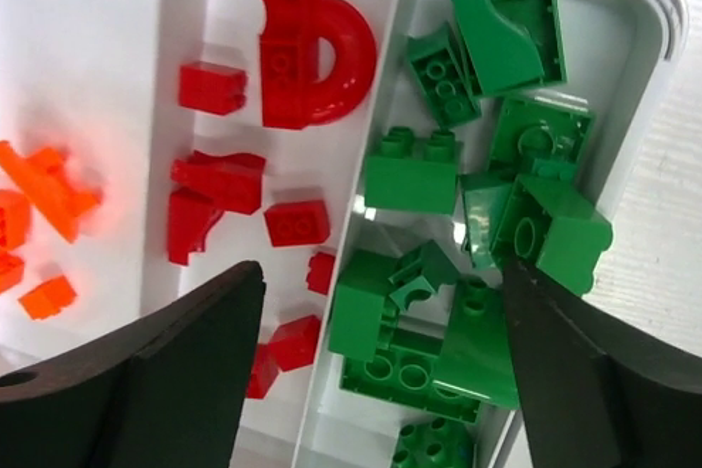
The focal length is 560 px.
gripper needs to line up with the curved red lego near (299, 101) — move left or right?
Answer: Left
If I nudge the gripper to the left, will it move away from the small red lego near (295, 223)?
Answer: No
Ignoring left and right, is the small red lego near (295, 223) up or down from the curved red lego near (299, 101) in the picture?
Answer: Down
